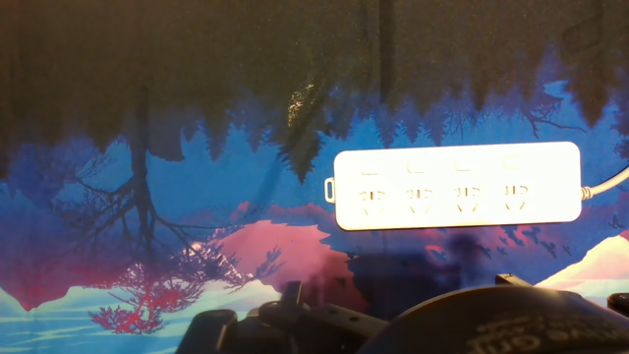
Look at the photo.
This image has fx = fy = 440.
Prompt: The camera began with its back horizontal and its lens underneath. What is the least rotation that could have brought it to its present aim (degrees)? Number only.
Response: 2

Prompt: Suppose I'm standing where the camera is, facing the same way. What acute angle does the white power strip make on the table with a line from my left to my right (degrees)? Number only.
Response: 2

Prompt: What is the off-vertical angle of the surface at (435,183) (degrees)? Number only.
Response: 89

